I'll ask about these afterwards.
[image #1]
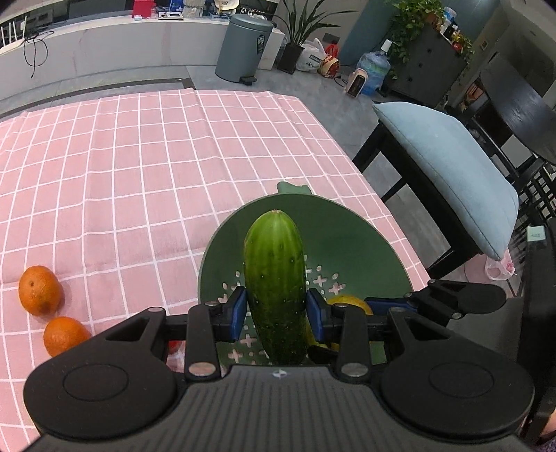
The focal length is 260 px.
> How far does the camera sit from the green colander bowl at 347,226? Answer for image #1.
25.9 centimeters
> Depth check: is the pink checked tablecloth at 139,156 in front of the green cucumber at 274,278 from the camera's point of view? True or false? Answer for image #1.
false
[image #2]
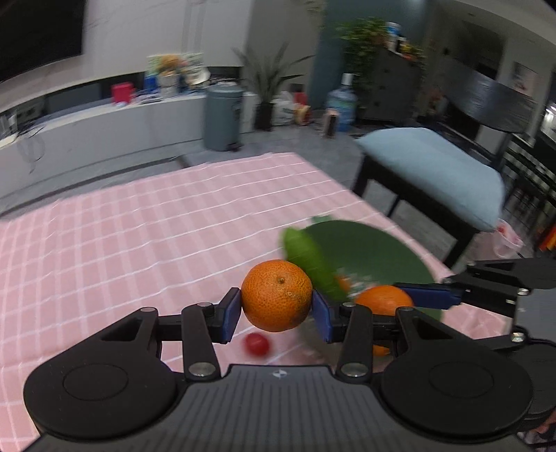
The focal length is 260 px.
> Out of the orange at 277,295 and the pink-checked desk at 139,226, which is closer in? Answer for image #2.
the orange
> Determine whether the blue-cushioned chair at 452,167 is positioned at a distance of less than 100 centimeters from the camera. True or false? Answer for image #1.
true
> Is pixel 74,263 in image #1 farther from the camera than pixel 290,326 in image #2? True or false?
true
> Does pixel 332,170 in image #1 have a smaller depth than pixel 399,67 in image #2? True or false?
true
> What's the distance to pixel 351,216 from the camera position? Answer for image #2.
50.0 centimeters
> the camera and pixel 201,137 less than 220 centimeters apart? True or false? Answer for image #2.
true
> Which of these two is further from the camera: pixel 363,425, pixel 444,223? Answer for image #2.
pixel 444,223
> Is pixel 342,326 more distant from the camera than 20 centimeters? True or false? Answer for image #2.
false
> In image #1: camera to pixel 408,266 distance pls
36.3 centimeters
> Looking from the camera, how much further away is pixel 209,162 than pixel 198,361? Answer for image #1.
27.1 centimeters
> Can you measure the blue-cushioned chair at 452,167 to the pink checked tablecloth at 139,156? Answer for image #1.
56.1 centimeters
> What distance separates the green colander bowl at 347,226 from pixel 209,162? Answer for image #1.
20.2 centimeters
